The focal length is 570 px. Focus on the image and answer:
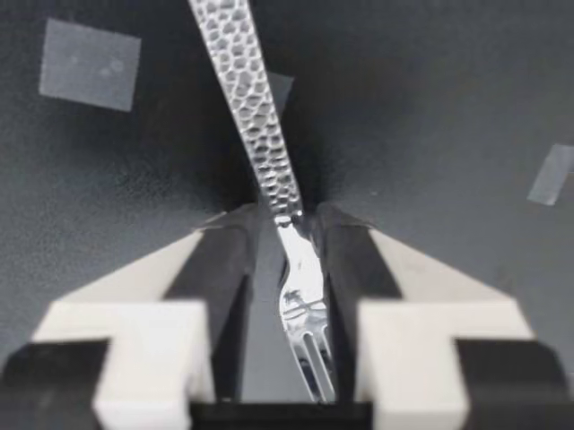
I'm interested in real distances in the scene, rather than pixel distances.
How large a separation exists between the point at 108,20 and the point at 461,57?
3.61 inches

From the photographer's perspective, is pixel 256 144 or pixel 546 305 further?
pixel 546 305

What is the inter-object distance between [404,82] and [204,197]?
0.209 ft

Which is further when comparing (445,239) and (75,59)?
(445,239)

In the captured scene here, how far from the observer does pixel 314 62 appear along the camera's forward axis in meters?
0.149

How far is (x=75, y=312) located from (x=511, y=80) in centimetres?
13.7

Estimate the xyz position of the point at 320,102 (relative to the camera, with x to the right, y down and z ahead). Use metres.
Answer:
(0.010, -0.033, 0.154)

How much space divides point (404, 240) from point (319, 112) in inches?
1.98

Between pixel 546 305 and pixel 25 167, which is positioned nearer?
pixel 25 167

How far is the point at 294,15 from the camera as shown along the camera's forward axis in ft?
0.470

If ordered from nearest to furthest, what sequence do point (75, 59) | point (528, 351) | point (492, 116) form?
point (528, 351) → point (75, 59) → point (492, 116)

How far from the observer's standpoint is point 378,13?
146 mm

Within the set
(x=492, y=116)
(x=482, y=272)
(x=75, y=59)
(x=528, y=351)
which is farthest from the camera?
(x=482, y=272)

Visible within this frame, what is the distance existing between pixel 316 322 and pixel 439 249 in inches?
1.80

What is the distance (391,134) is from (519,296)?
0.257 ft

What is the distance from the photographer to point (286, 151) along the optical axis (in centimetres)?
15.4

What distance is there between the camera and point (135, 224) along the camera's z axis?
0.538ft

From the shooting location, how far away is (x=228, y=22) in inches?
5.44

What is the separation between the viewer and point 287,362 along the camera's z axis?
0.640ft

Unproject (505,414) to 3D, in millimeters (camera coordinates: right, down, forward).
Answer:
(21, 18, 53)

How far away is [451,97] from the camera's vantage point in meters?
0.159

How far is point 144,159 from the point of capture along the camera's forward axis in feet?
0.511

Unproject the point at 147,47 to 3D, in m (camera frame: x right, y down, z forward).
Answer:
(-0.034, -0.044, 0.143)
